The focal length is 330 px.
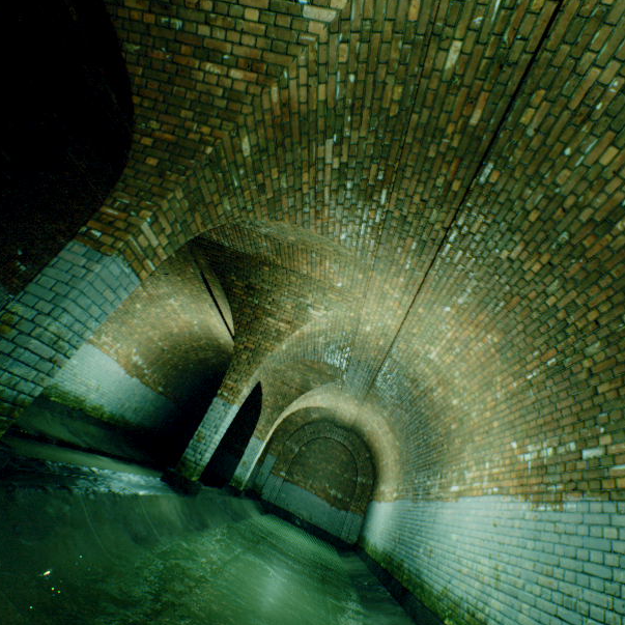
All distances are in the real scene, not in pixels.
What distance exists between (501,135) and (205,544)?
655 centimetres

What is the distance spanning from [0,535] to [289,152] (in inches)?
157

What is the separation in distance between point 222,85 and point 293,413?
46.9ft

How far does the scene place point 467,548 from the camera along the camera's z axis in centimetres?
467

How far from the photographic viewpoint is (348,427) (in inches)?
605

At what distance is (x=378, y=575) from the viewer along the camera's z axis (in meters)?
8.30

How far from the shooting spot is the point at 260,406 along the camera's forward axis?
16.9 metres

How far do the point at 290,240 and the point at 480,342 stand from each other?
3538 mm

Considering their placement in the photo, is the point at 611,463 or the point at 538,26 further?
the point at 611,463

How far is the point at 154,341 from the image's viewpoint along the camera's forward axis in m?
11.7

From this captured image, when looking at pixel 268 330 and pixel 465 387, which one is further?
pixel 268 330

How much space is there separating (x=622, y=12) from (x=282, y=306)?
6.11 m

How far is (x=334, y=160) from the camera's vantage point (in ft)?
12.8

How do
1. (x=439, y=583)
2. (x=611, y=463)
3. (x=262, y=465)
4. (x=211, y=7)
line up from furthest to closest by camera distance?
(x=262, y=465)
(x=439, y=583)
(x=211, y=7)
(x=611, y=463)

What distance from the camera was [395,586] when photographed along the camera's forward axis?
6.79 metres

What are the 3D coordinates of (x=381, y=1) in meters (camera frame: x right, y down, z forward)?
(0.56, -2.51, 2.66)

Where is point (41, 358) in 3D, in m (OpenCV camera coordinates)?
(-2.12, 0.36, 2.63)

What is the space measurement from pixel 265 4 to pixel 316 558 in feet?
41.4

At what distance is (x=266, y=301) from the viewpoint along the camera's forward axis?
24.3ft

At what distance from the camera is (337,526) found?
14.7 meters

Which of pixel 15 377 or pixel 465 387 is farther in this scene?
pixel 465 387

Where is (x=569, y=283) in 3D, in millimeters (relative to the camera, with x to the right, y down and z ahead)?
(2642, -297, 3371)

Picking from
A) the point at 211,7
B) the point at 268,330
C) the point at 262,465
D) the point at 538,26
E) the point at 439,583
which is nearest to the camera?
the point at 538,26
